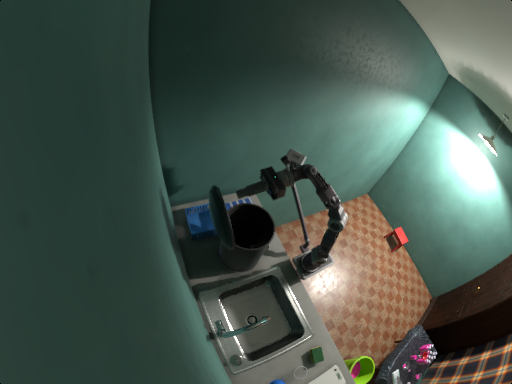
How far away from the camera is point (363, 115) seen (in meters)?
1.32

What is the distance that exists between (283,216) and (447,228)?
99.47 inches

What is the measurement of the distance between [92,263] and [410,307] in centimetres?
340.0

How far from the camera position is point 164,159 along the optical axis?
93.1 cm

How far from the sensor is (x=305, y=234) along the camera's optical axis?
1116 millimetres

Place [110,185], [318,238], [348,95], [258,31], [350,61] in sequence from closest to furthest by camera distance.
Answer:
[110,185] → [258,31] → [350,61] → [348,95] → [318,238]

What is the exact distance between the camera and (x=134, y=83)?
25.9 centimetres

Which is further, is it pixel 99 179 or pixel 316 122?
pixel 316 122

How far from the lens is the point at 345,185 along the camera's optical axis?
91.29 inches

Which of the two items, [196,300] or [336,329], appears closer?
[196,300]

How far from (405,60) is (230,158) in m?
1.61

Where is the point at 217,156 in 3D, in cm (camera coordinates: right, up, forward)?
(-22.2, 20.5, 108.4)

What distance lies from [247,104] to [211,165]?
0.42 m

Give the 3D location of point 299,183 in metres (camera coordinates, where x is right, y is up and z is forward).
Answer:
(0.401, 0.078, 1.744)

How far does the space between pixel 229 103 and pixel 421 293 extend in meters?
3.68

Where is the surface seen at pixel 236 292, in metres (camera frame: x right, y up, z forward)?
(-0.121, -0.626, 1.084)

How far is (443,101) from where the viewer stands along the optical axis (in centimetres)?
149.7

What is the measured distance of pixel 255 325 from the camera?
1.891 ft

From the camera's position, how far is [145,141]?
39.3cm

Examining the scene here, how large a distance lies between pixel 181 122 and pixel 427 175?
3.11 meters

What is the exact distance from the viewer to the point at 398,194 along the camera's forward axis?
2.56 meters

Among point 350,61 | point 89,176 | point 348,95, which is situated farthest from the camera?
point 348,95
